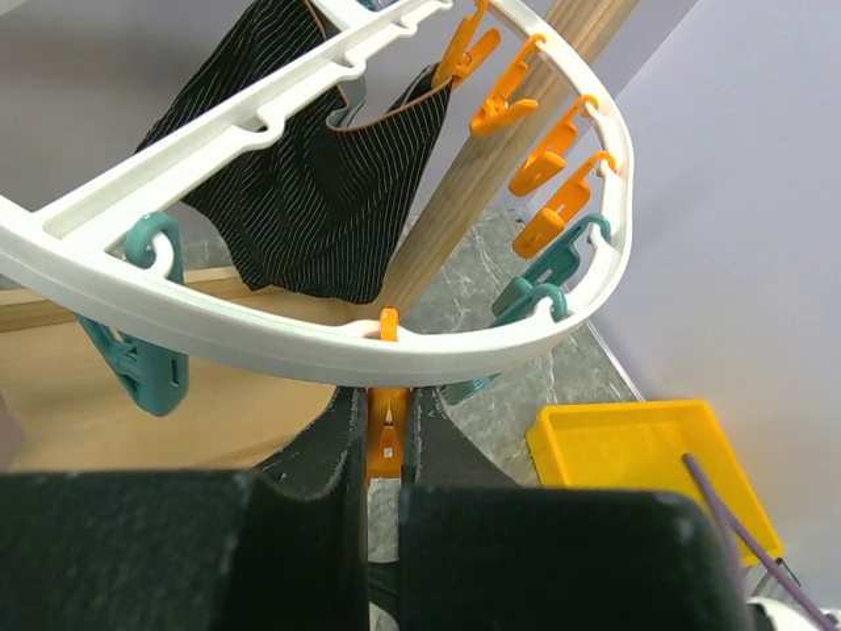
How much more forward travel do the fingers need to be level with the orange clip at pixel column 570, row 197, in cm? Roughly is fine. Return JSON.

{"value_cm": 13}

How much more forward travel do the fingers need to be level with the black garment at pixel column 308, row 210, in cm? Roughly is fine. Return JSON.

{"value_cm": 28}

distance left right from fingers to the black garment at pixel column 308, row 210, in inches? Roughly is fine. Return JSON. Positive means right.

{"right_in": -4}

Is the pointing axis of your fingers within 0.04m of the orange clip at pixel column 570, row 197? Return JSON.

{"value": false}

